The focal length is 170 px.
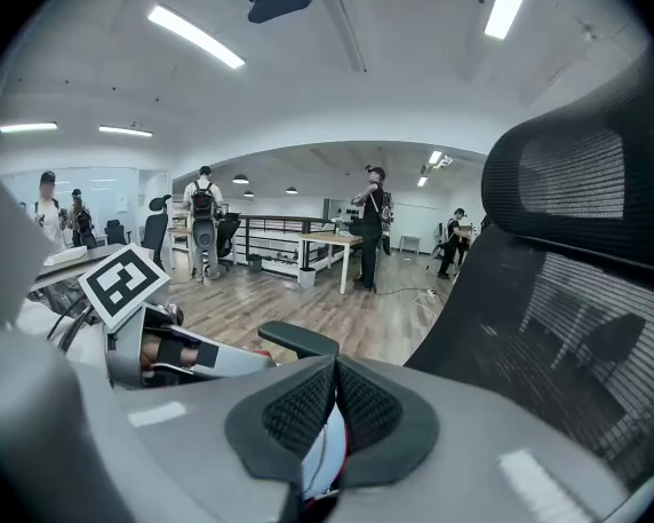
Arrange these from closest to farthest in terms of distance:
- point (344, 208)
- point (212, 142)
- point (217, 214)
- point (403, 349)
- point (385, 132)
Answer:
point (403, 349) → point (385, 132) → point (217, 214) → point (212, 142) → point (344, 208)

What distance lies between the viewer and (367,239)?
2413 millimetres

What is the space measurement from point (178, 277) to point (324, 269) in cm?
274.7

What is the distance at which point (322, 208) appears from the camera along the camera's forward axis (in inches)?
188.44

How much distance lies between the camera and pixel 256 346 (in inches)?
49.58

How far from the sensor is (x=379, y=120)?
1989 millimetres

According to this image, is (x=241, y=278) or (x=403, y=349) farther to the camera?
(x=241, y=278)

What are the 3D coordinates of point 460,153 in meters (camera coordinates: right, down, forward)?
(1.804, -1.512, 1.792)

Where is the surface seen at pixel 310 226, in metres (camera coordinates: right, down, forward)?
(-0.276, -0.588, 2.833)

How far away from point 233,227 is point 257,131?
6.004 ft

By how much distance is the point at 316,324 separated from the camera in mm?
1630

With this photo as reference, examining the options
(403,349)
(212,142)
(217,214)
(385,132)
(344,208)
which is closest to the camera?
(403,349)

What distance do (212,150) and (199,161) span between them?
0.55 metres

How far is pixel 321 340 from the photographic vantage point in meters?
0.46

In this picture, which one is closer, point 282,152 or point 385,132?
point 385,132

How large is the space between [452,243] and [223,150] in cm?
543.9

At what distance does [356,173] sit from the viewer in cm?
469.2

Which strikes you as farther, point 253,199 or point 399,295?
point 253,199

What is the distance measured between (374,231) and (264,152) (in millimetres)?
2396

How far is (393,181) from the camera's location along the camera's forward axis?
4.97 metres

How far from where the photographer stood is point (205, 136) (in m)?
3.16

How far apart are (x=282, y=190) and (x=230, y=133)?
2153 millimetres

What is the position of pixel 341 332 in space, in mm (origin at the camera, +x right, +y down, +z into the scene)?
(129, 658, 1518)
